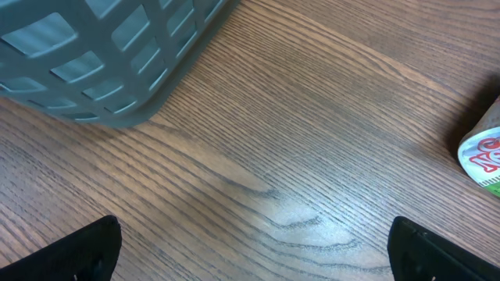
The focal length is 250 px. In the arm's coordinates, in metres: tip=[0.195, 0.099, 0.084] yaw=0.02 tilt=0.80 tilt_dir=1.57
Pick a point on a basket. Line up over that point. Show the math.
Basket: at (99, 55)
Spot straight below the gripper: (246, 231)
Error right in the picture ~ -0.070 m
Error up in the picture ~ 0.075 m
Picture right, in the arm's axes = (cos(yaw), sin(yaw)) = (cos(0.02), sin(0.02)) = (1.000, 0.020)
Picture up, in the arm's axes = (-sin(yaw), cos(yaw)) = (-0.020, 1.000)
Move = error right * picture right + error up * picture up = -0.070 * (1.000, 0.020) + 0.075 * (-0.020, 1.000) = (-0.072, 0.074) m
Target = tip + move = (0.195, 0.099) + (-0.072, 0.074) = (0.123, 0.173) m
Distance to move = sqrt((-0.072)**2 + 0.074**2) = 0.103 m
Already lined up (within 0.02 m)? 0.103 >= 0.02, so no
